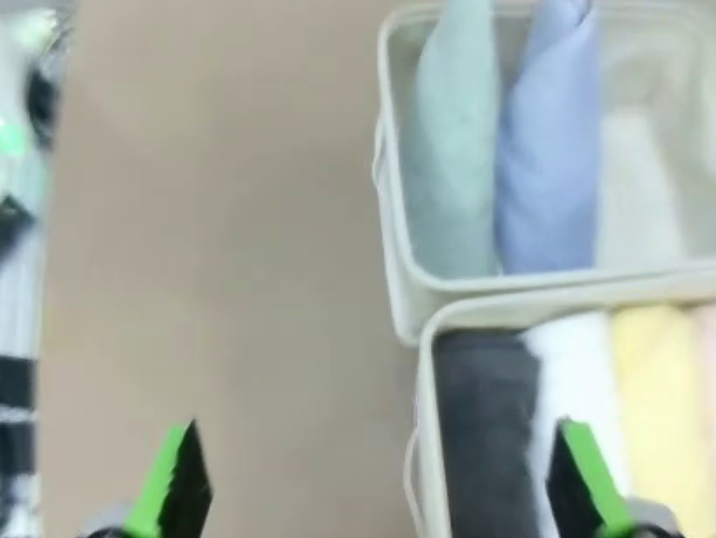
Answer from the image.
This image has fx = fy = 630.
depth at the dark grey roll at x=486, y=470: 38.2 cm
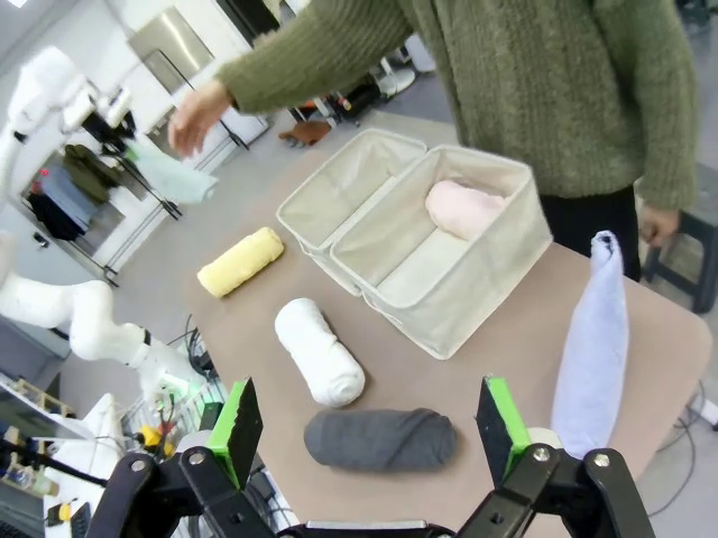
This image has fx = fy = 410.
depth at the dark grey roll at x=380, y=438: 49.2 cm
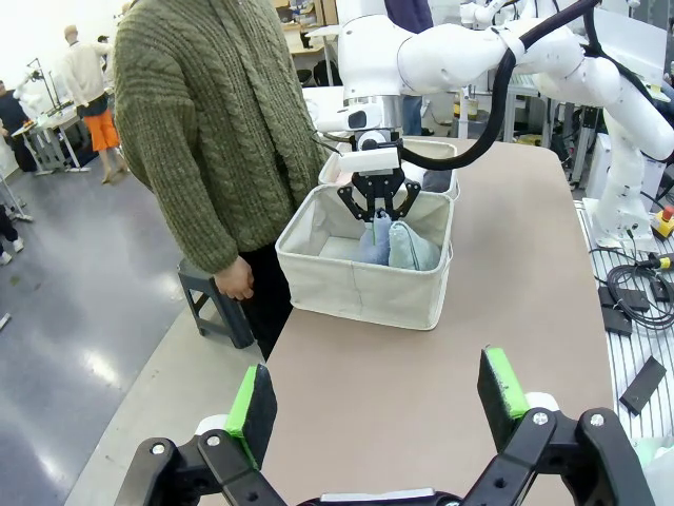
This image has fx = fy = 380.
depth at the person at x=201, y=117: 62.4 cm
